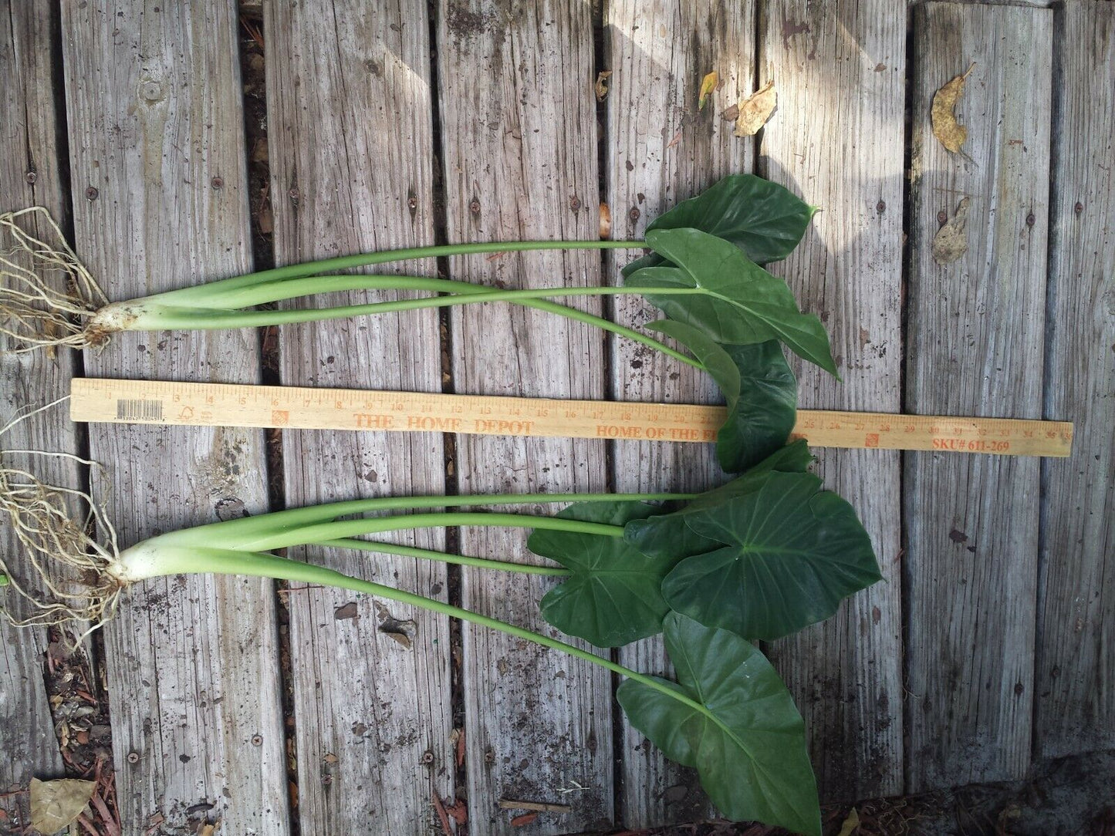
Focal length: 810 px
Could you tell me how far apart the wooden ruler seen at (532, 418) and the fallen leaf seen at (949, 114) really are? Use a full sentence.
As the crow flies, the wooden ruler seen at (532, 418) to the fallen leaf seen at (949, 114) is 524 mm.
Could you tell me how far apart the plant stem seen at (327, 313) and the green leaf seen at (772, 558) really are? Use a full sentence.
As the crow flies, the plant stem seen at (327, 313) to the green leaf seen at (772, 558) is 440 mm.
Could you tell me how far apart the green petiole seen at (375, 588) and the spot at (714, 669) really are? Use a full sentence.
As the crow flies, the green petiole seen at (375, 588) to the spot at (714, 669) is 310 mm.
Could you tell me how far apart the spot at (905, 255) and the spot at (217, 282) really are? Use a full sentence.
As the crow flies, the spot at (905, 255) to the spot at (217, 282) is 676 mm.
Estimate the distance between the camera and the green leaf seen at (772, 558). Use a full sentence.
The camera depth at the green leaf seen at (772, 558) is 684 mm.
How far is the plant stem seen at (327, 313) from where the picture was taken? Use a full sentence.
From the lens, the plant stem seen at (327, 313) is about 712 mm away.
